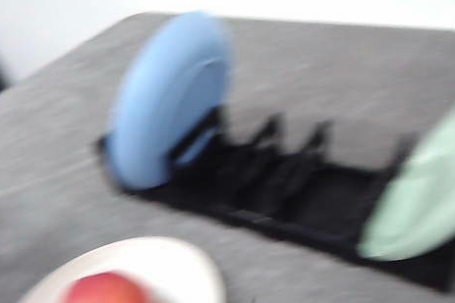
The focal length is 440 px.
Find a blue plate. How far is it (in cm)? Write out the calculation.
Pixel: (176, 79)
Opposite edges: (113, 176), (218, 22)
Size in the image = √((218 - 113)² + (176 - 22)²) = 186 px
Physical size ≈ 19.3 cm
Depth = focal length · physical size / size in the image = 440 · 19.3 / 186 = 45.7 cm
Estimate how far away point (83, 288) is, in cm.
36.3
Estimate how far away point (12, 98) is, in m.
0.829
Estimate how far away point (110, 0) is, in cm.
108.2
